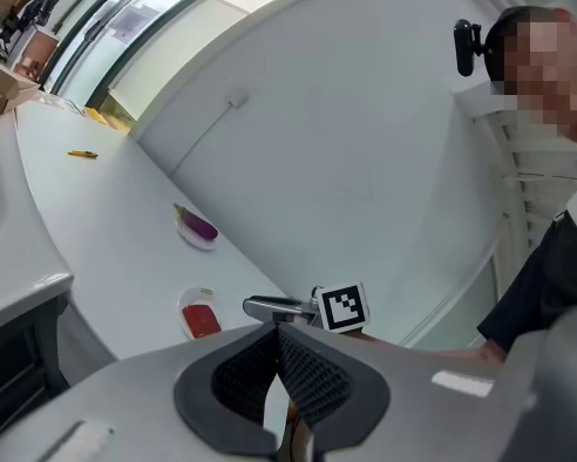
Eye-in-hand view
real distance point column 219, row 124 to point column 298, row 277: 86.5 cm
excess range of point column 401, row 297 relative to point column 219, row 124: 30.0 cm
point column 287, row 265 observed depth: 90.7 cm
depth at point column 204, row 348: 6.8 cm
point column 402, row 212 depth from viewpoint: 90.8 cm
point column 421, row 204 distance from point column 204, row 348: 119.1 cm
